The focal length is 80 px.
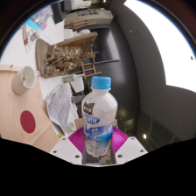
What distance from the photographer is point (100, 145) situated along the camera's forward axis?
0.393 ft

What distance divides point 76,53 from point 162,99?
208.3cm

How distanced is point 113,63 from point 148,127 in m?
2.660

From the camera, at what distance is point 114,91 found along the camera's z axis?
2542 mm

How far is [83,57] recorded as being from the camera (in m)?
0.605

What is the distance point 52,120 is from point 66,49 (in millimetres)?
479

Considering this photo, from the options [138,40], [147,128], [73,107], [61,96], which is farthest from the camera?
[147,128]

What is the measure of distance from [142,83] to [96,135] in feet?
8.764

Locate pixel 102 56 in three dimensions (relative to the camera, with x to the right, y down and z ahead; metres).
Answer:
(0.136, -1.295, 2.161)

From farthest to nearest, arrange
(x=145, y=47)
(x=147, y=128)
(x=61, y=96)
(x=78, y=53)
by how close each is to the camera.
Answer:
1. (x=147, y=128)
2. (x=145, y=47)
3. (x=61, y=96)
4. (x=78, y=53)

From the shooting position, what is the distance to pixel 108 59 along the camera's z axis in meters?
2.198

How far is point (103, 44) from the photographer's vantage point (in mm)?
2057

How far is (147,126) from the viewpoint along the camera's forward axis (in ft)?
7.678

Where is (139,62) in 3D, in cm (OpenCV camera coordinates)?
(135.5, -115.5, 206.1)

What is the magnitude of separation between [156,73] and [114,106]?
210.4 centimetres

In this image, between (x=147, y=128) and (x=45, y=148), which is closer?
(x=45, y=148)

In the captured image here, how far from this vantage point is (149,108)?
7.082ft

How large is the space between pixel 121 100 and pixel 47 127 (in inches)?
101.77

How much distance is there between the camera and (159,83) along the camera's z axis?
1.438 metres

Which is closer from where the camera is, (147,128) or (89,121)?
(89,121)

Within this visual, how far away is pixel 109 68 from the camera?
2.357 meters

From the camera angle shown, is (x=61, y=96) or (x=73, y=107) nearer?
(x=61, y=96)

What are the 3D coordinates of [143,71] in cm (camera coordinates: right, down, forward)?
(143.5, -82.9, 199.9)
